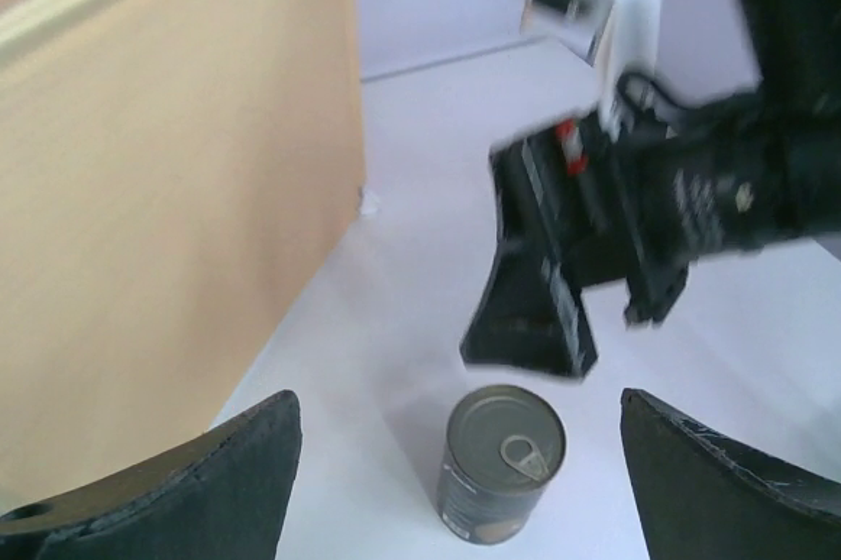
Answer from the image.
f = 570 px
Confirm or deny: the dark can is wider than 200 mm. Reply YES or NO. NO.
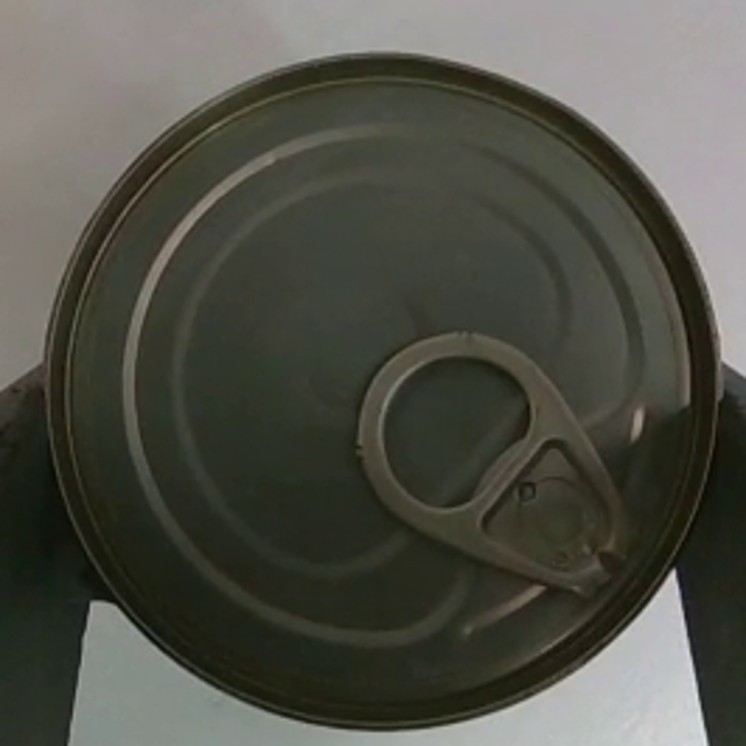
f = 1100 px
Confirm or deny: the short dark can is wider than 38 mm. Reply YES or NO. YES.
